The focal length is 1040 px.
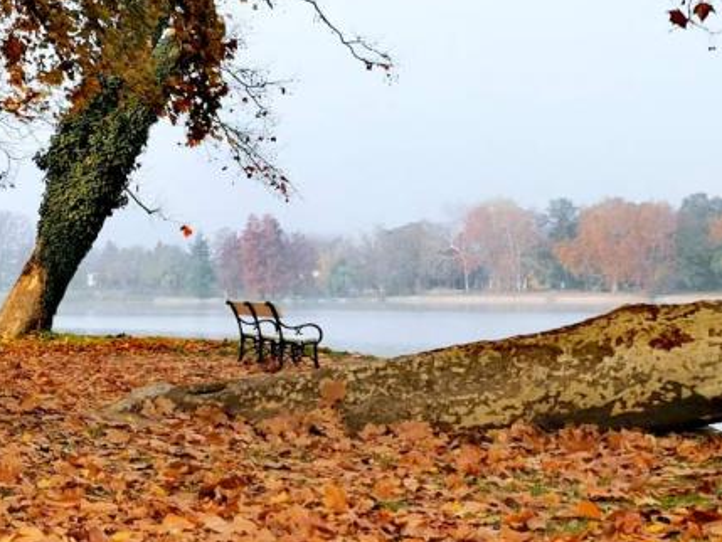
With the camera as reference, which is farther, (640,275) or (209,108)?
(640,275)

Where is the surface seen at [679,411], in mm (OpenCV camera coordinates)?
(2370, 1039, 7857)

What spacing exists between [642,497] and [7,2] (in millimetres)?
8218

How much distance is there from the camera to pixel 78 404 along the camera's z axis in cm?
922

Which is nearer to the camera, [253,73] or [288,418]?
[288,418]

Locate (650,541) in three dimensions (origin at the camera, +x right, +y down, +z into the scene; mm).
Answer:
(1441, 1336, 5305)

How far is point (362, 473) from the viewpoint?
6.89 meters

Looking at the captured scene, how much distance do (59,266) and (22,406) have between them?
10.2m

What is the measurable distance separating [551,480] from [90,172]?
13509 mm

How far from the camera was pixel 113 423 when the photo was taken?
8.13 metres

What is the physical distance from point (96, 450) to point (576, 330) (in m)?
3.72

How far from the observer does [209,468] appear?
673 centimetres

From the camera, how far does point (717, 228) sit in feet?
170

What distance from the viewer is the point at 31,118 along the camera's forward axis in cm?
1810

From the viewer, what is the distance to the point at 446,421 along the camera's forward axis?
8100 millimetres

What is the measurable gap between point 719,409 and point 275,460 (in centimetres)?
329

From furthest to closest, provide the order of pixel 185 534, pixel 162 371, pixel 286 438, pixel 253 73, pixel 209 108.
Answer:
pixel 253 73 → pixel 162 371 → pixel 209 108 → pixel 286 438 → pixel 185 534

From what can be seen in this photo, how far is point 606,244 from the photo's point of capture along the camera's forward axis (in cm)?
5420

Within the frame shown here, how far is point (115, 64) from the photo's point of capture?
420 inches

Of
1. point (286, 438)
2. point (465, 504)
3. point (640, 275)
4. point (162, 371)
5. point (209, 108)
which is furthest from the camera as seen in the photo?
point (640, 275)

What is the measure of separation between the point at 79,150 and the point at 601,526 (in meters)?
14.8

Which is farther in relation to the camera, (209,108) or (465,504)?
(209,108)

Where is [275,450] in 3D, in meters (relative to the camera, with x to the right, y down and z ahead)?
(-0.61, 1.26, 7.51)
